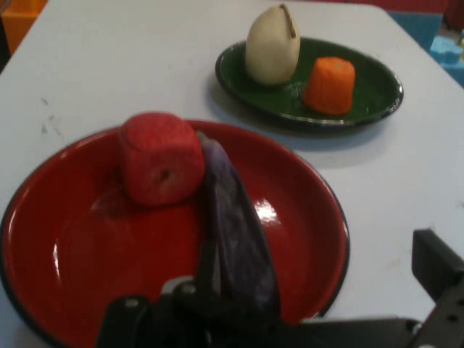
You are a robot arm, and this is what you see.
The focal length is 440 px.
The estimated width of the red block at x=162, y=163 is 6.4 cm.
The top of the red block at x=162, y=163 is 6.3 cm above the work surface.
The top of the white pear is 8.9 cm above the work surface.
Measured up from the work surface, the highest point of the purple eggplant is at 3.8 cm.
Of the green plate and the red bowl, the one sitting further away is the green plate.
